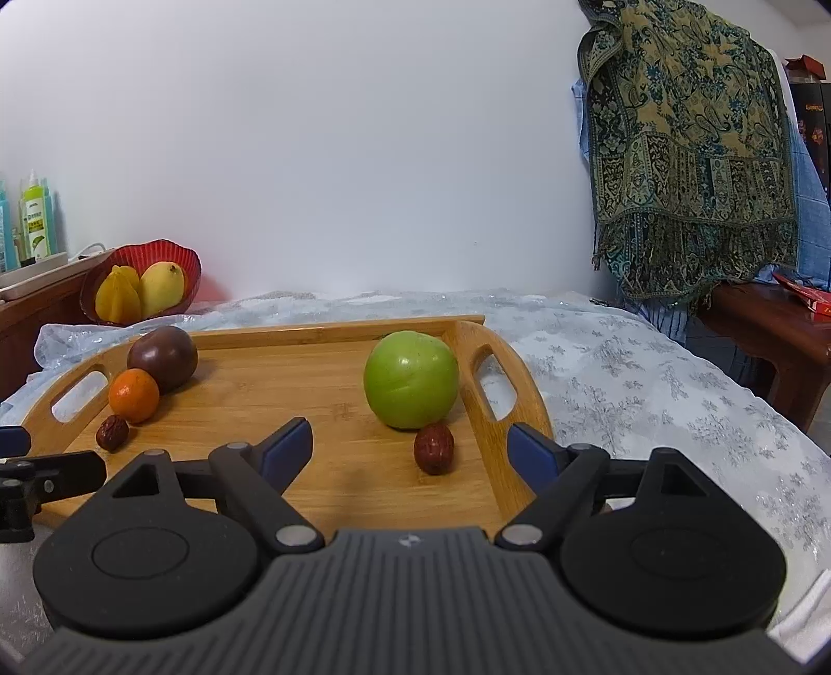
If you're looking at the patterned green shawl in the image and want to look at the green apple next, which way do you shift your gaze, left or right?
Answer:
left
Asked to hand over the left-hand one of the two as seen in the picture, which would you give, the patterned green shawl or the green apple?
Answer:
the green apple
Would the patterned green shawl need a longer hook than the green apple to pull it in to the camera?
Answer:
yes
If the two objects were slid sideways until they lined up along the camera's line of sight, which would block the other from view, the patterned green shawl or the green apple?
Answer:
the green apple
